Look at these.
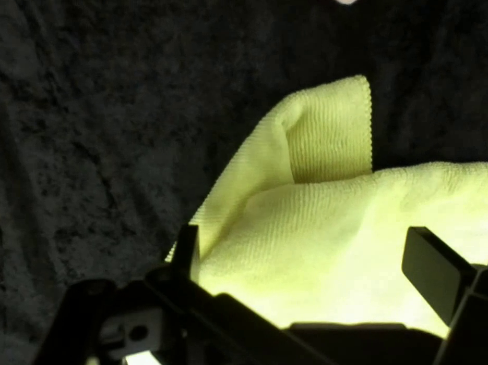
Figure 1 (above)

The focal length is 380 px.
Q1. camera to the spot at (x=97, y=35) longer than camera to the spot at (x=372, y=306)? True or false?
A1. False.

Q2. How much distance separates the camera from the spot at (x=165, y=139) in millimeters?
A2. About 186 mm.

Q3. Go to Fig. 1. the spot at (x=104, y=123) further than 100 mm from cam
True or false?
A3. True.

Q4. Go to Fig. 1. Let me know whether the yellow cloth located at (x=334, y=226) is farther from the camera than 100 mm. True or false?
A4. True.

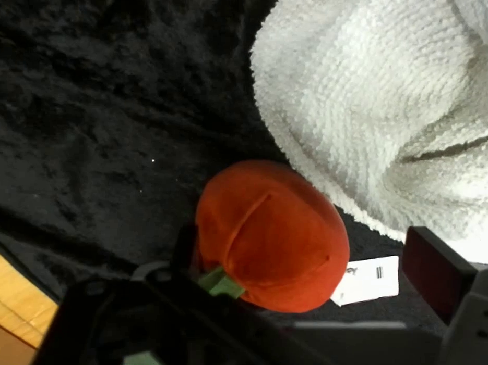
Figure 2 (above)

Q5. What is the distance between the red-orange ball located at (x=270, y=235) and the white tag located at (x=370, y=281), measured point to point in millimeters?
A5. About 122 mm.

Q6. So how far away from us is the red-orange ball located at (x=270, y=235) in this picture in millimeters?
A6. About 173 mm.

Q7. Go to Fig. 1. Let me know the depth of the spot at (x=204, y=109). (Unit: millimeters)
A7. About 180 mm.

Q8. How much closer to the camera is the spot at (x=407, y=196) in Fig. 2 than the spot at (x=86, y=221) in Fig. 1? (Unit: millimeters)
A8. 30 mm.

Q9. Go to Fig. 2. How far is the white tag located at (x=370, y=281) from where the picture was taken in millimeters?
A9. About 260 mm.

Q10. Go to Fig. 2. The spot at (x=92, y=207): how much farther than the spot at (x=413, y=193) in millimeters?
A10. About 51 mm.

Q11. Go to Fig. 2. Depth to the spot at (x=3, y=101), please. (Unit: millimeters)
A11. About 199 mm.

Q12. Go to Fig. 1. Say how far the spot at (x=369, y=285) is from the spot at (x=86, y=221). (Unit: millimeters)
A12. About 155 mm.

